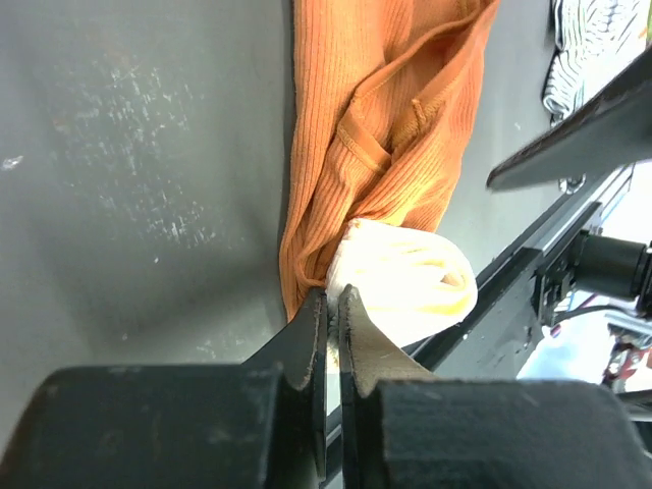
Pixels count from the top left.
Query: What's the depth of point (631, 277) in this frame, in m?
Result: 0.376 m.
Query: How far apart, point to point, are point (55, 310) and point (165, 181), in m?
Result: 0.042 m.
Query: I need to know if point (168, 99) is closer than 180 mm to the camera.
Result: Yep.
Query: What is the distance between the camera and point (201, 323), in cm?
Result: 12.7 cm.
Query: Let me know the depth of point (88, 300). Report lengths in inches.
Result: 4.0 in.
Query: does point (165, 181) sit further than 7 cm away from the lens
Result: Yep.
